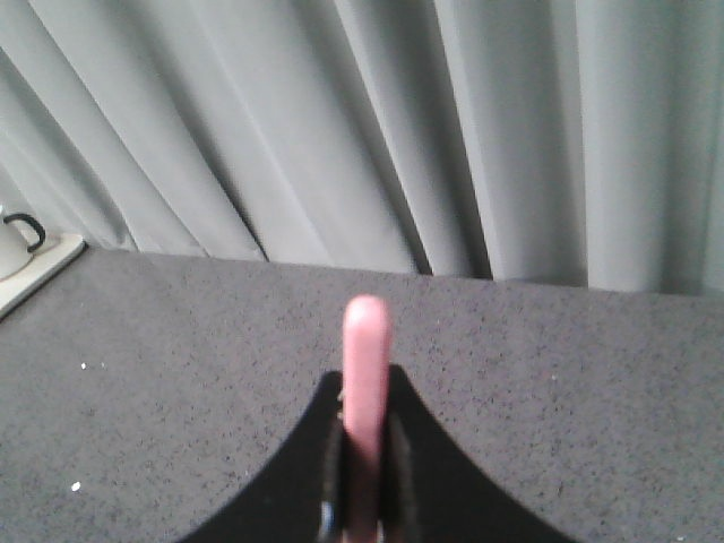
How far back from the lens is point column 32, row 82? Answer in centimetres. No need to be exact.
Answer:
About 61 centimetres.
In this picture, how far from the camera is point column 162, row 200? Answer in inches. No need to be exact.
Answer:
About 27 inches.
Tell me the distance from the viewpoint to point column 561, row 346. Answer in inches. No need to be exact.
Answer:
About 17 inches.
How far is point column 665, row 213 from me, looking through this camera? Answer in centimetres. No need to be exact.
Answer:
About 44 centimetres.
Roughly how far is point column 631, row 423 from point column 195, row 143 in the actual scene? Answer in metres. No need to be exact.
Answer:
About 0.48 metres.
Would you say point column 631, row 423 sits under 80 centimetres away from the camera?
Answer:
Yes.
